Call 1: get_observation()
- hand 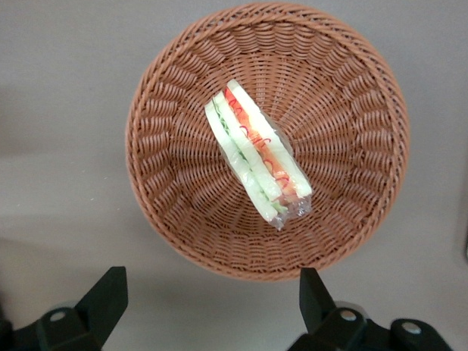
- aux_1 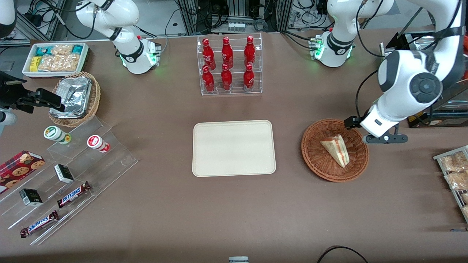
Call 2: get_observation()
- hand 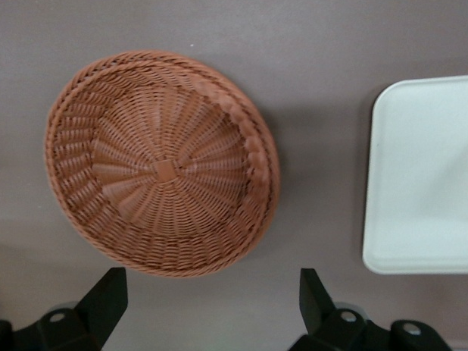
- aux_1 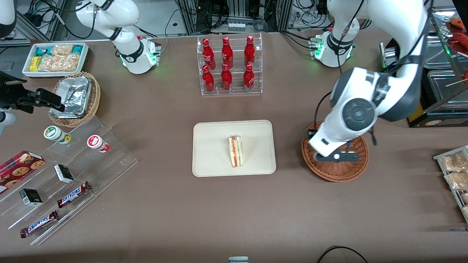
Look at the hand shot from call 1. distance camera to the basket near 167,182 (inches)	13.8
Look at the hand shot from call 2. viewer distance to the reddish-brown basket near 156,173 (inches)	15.8
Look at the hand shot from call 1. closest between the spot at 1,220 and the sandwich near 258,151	sandwich near 258,151
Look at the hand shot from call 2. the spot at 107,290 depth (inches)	5.0
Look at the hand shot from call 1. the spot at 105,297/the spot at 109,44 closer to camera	spot at 105,297
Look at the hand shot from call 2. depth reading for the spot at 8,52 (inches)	15.0
